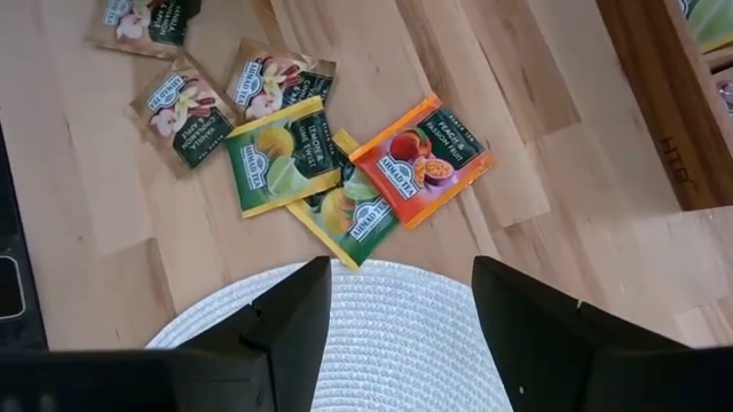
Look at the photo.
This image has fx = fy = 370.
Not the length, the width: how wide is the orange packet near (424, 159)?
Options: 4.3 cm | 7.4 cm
7.4 cm
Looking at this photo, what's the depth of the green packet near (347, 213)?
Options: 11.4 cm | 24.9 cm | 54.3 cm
24.9 cm
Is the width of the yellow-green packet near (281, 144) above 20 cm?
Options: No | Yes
No
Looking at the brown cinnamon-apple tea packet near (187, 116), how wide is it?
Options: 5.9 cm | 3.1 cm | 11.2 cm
5.9 cm
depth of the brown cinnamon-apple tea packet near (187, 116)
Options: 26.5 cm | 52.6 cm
26.5 cm
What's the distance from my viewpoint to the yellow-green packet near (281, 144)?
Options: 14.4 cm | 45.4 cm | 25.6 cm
25.6 cm
